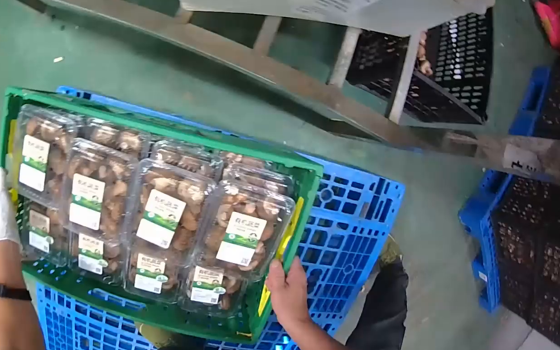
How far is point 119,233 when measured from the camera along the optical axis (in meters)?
0.418

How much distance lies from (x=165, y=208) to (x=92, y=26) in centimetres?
65.2

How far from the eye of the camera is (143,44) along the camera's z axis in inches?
25.23

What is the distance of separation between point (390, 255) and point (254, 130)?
0.657 meters

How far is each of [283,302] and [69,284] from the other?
444mm

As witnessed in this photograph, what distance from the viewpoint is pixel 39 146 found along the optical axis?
330mm

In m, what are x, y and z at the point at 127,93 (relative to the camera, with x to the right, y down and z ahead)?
(-0.439, -0.230, 0.695)

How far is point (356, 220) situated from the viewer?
2.503 ft

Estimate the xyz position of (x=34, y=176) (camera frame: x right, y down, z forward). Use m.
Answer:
(-0.408, 0.022, 0.337)

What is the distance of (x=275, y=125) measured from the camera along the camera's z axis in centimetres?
79.5

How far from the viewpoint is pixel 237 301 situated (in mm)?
554

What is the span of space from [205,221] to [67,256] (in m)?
0.351

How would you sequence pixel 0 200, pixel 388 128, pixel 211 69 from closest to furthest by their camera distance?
pixel 0 200 < pixel 388 128 < pixel 211 69

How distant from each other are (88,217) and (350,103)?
50.2 centimetres

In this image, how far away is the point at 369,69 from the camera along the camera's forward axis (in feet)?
2.436

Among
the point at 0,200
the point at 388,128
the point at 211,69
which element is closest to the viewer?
the point at 0,200

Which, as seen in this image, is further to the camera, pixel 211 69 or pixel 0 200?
pixel 211 69

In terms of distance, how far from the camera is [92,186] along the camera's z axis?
0.367m

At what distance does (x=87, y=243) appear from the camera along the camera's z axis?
1.468 feet

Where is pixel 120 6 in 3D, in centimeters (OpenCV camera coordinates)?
(-26.2, -28.5, 35.1)

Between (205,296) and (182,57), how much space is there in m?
0.603
